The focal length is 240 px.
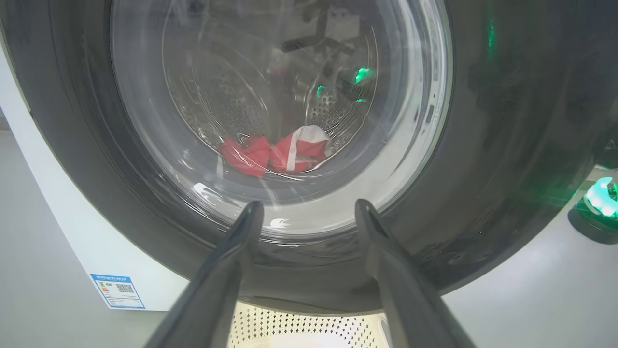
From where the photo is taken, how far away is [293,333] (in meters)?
0.453

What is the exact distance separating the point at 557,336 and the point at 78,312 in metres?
1.082

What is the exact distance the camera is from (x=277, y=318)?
43.1cm

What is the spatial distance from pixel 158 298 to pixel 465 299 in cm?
71.3

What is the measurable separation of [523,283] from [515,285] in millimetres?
38

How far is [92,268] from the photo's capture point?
0.365m

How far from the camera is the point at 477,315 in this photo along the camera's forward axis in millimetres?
554

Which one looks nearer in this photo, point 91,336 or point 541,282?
point 91,336

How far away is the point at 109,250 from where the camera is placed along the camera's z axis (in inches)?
13.53

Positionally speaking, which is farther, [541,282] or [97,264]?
[541,282]

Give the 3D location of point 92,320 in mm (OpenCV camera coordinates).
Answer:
(-430, 295, 430)

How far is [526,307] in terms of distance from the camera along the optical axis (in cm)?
58.8

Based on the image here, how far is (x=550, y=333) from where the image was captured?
52.7 cm

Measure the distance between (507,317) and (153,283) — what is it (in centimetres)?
80.4

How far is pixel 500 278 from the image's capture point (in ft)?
2.159

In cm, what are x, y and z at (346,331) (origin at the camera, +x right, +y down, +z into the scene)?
(7.3, 31.5, 44.8)

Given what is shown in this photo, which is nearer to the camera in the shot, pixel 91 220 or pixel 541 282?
pixel 91 220

